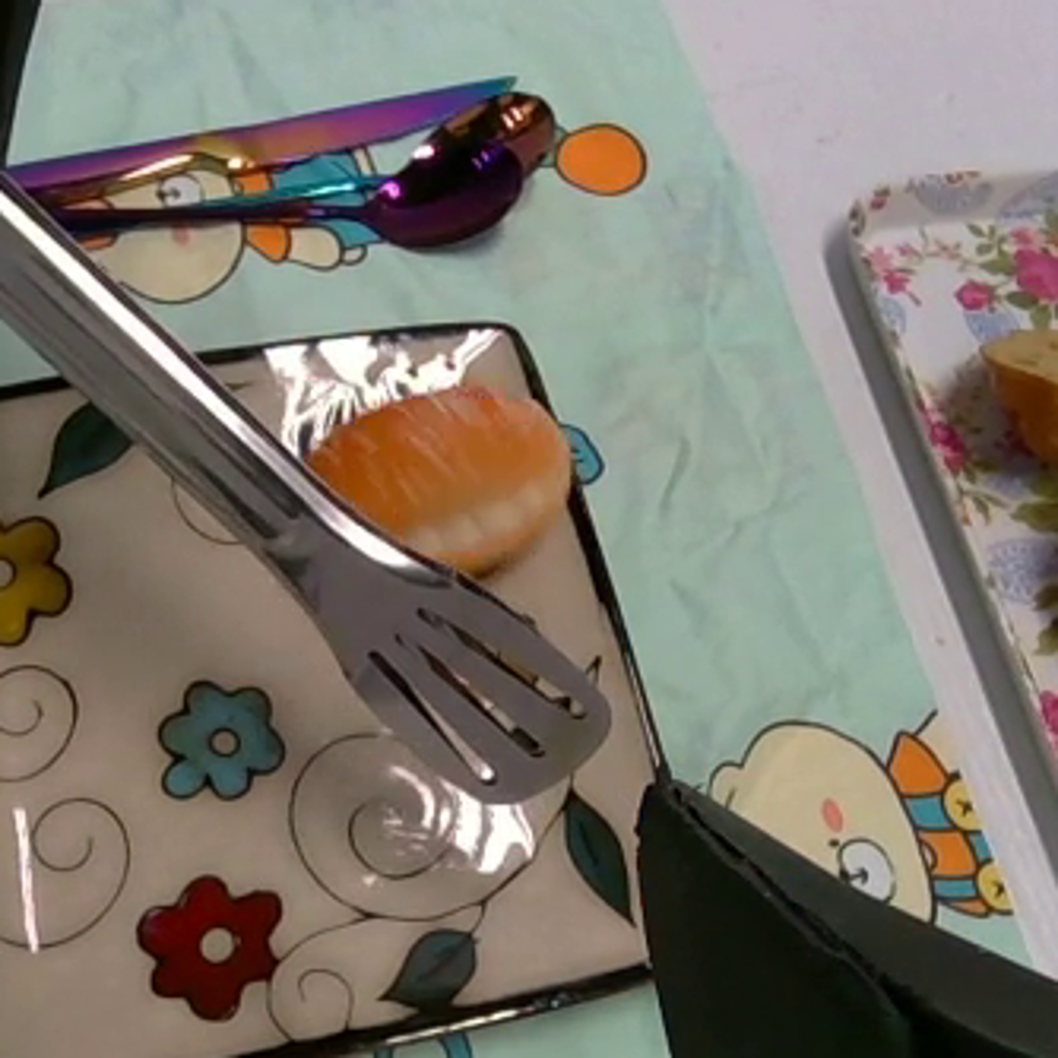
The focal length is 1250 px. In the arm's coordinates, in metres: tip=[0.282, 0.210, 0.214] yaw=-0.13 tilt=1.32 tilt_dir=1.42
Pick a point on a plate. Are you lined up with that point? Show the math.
Plate: at (232, 888)
Spot straight below the gripper: (278, 1033)
Gap right in the picture ≈ -0.013 m
Gap up in the picture ≈ 0.040 m
Picture right, in the arm's axes = (cos(yaw), sin(yaw)) = (cos(-0.13), sin(-0.13)) = (0.992, -0.130)
Picture up, in the arm's axes = (-sin(yaw), cos(yaw)) = (0.130, 0.992)
Move = gap right × picture right + gap up × picture up = -0.013 × (0.992, -0.130) + 0.040 × (0.130, 0.992) = (-0.008, 0.041) m
Target = tip + move = (0.282, 0.210) + (-0.008, 0.041) = (0.274, 0.251) m
Length of the move = √((-0.008)² + 0.041²) = 0.042 m
Lined up (within 0.02 m)? 0.042 ≥ 0.02, so no
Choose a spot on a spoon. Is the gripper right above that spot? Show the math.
Spoon: at (464, 178)
Spot straight below the gripper: (278, 1033)
Gap right in the picture ≈ 0.053 m
Gap up in the picture ≈ 0.279 m
Picture right, in the arm's axes = (cos(yaw), sin(yaw)) = (cos(-0.13), sin(-0.13)) = (0.992, -0.130)
Picture up, in the arm's axes = (-sin(yaw), cos(yaw)) = (0.130, 0.992)
Move = gap right × picture right + gap up × picture up = 0.053 × (0.992, -0.130) + 0.279 × (0.130, 0.992) = (0.089, 0.270) m
Target = tip + move = (0.282, 0.210) + (0.089, 0.270) = (0.371, 0.480) m
Length of the move = √(0.089² + 0.270²) = 0.284 m
Lined up (within 0.02 m)? 0.284 ≥ 0.02, so no
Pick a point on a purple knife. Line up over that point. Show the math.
Purple knife: at (274, 144)
Spot straight below the gripper: (278, 1033)
Gap right in the picture ≈ -0.012 m
Gap up in the picture ≈ 0.314 m
Picture right, in the arm's axes = (cos(yaw), sin(yaw)) = (cos(-0.13), sin(-0.13)) = (0.992, -0.130)
Picture up, in the arm's axes = (-sin(yaw), cos(yaw)) = (0.130, 0.992)
Move = gap right × picture right + gap up × picture up = -0.012 × (0.992, -0.130) + 0.314 × (0.130, 0.992) = (0.029, 0.313) m
Target = tip + move = (0.282, 0.210) + (0.029, 0.313) = (0.311, 0.523) m
Length of the move = √(0.029² + 0.313²) = 0.314 m
Lined up before moving (within 0.02 m)? 0.314 ≥ 0.02, so no
